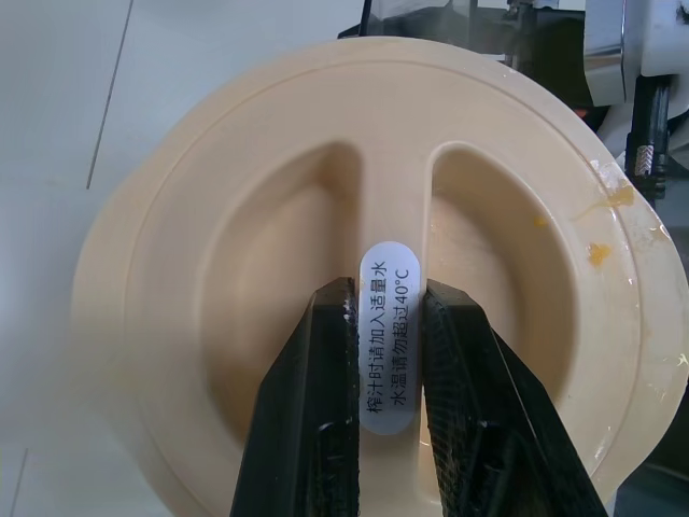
What's the range from the camera to the small white label? [cm] Roughly is fine. If it isn't there, say missing.
Answer: 9
Determine whether the spot at (473,228) is positioned at a distance of less than 20 centimetres from the camera. Return a boolean.
Answer: true
